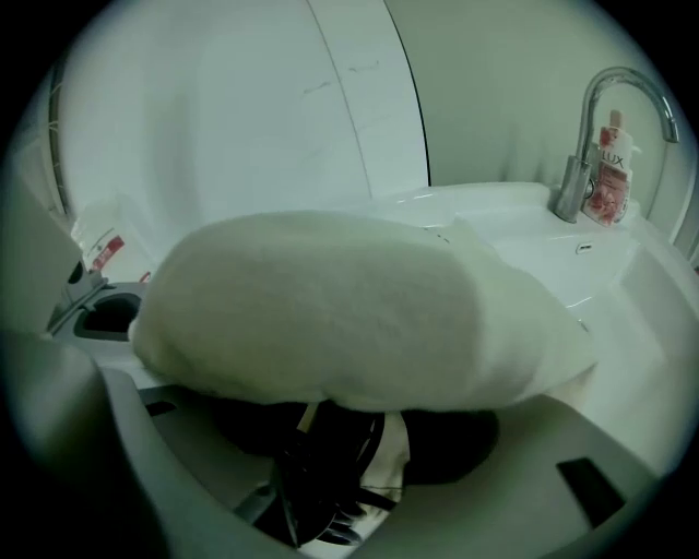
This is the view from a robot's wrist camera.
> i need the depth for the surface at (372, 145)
203mm.
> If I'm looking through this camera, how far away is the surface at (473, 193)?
208mm.
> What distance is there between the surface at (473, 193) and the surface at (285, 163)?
311mm.
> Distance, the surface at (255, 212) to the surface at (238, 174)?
86mm.
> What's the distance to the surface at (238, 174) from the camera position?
252mm.
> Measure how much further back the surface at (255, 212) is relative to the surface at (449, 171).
55mm.
